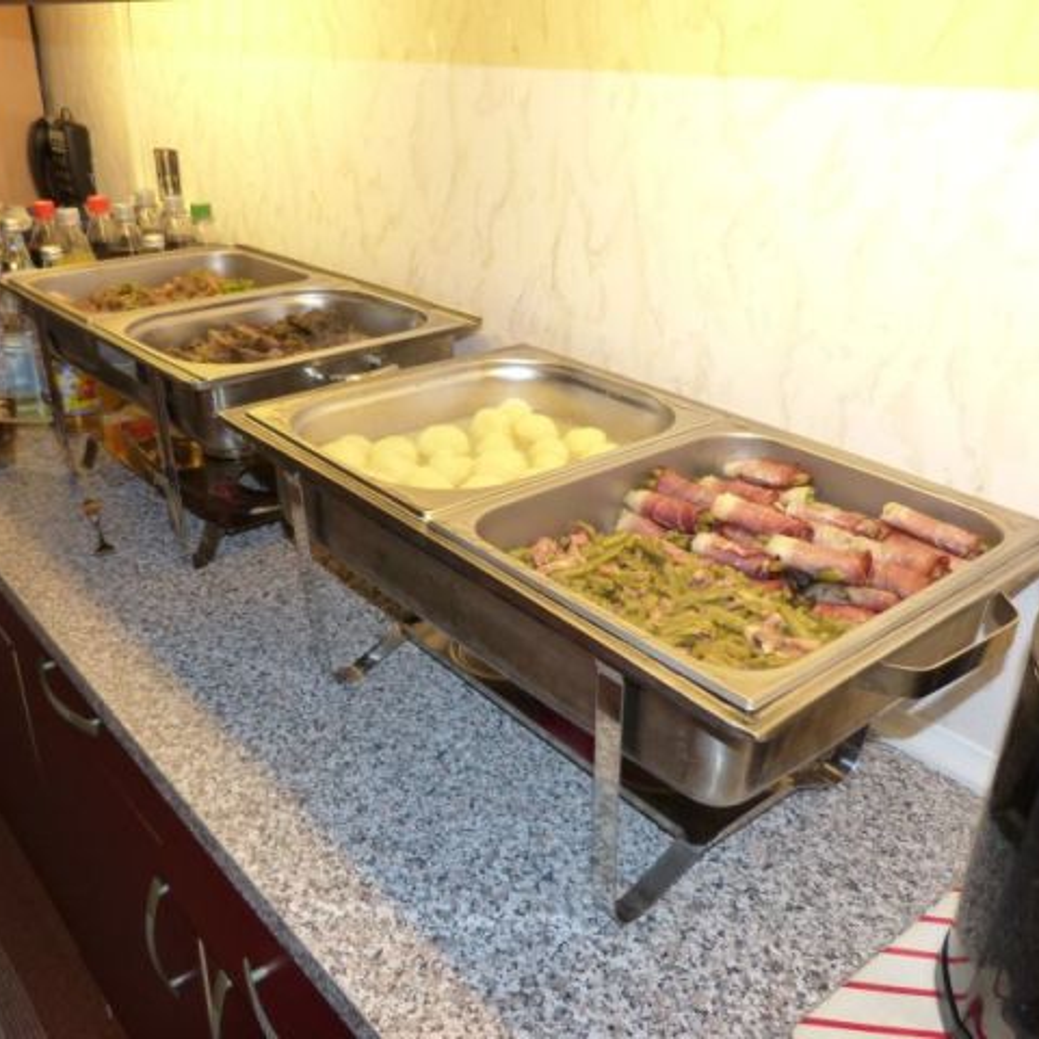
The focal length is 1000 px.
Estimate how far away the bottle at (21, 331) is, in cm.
157.7
